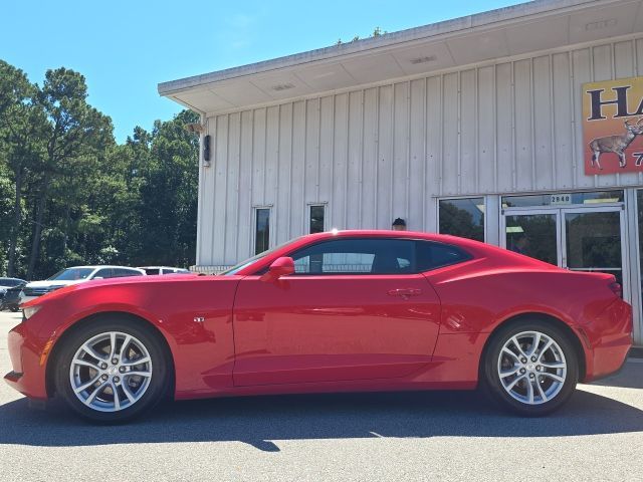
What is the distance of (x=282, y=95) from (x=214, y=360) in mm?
7986

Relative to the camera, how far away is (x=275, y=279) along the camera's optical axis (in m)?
4.02

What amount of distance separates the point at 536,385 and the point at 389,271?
1450mm

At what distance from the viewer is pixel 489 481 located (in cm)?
291

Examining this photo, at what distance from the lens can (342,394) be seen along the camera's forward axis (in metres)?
4.87

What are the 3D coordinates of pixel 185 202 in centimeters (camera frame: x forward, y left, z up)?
(4431, 1128, 320)

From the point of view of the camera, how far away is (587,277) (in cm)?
437

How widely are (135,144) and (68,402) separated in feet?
170

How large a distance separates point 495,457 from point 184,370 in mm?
2176

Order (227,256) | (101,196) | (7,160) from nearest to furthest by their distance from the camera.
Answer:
(227,256)
(7,160)
(101,196)

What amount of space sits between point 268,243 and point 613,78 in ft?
22.5

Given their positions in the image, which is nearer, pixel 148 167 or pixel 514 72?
pixel 514 72

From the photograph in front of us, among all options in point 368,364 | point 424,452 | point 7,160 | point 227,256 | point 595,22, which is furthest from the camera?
point 7,160

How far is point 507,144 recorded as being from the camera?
29.9ft

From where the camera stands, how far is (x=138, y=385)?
12.9 feet

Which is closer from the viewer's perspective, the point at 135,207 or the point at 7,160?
the point at 7,160

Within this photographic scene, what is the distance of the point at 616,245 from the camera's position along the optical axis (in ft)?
27.5

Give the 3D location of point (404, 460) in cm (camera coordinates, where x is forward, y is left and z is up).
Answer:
(321, -50, -132)

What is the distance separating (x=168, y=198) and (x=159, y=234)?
10.3ft

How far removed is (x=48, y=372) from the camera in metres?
3.83

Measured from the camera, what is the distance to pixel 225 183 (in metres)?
11.7

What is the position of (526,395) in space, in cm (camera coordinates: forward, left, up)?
(420, -161, -121)

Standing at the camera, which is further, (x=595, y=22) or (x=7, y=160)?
(x=7, y=160)
